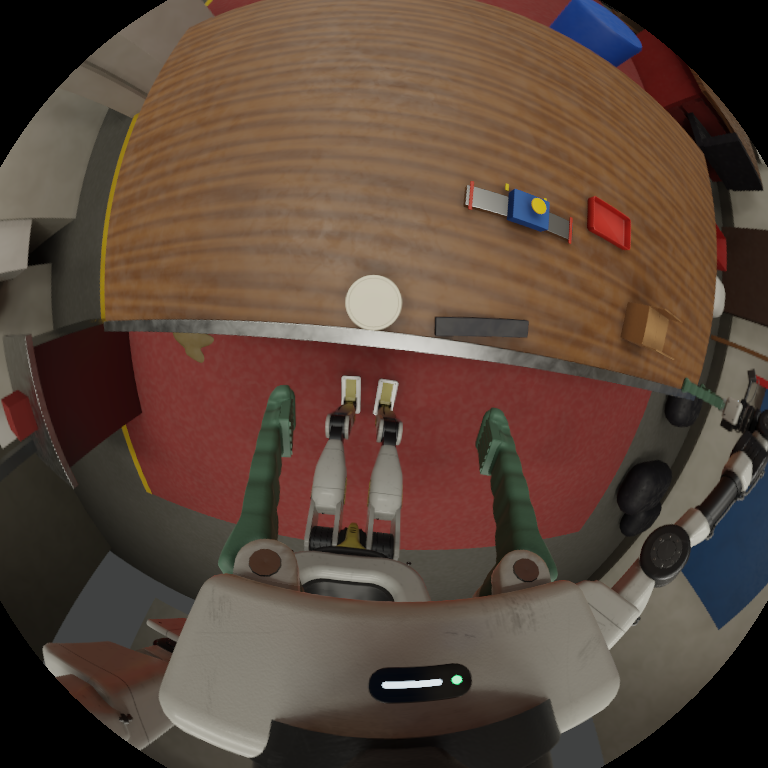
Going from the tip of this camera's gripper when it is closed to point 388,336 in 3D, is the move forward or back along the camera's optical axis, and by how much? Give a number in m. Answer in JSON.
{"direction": "forward", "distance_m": 0.371}

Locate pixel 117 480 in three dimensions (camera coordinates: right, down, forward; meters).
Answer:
(-3.269, 1.184, 1.918)

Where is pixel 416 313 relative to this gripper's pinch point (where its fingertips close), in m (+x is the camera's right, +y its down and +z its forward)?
(0.064, -0.170, 0.364)

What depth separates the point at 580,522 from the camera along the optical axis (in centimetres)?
206.1

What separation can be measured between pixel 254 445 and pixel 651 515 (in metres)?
4.32

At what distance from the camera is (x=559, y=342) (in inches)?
21.97

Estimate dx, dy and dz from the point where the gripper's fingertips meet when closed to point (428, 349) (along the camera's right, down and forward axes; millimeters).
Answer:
(91, -96, 381)

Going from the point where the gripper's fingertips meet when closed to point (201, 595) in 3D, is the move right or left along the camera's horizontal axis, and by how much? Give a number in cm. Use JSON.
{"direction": "left", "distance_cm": 4.3}

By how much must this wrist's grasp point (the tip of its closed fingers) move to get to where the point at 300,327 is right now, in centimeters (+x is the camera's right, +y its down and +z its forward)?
(-18.1, -14.3, 36.2)

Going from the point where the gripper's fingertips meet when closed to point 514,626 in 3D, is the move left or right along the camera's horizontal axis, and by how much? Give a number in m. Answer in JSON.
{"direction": "right", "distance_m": 0.025}

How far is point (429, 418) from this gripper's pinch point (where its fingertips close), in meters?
1.43

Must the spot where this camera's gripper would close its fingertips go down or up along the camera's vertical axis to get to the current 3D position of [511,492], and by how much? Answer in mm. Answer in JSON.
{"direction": "down", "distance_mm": 24}

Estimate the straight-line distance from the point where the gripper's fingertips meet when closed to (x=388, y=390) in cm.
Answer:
129.1

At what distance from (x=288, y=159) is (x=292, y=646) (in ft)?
2.26

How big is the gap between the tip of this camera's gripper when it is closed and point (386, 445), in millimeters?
770

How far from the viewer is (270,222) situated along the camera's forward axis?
46.3cm

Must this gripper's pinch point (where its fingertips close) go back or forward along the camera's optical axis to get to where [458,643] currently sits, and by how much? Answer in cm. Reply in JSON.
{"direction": "back", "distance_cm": 14.2}

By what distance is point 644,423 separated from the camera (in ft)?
5.43

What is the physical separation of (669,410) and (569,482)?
1311mm

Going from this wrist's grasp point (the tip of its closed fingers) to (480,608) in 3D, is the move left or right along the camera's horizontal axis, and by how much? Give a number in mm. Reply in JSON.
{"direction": "right", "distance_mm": 18}
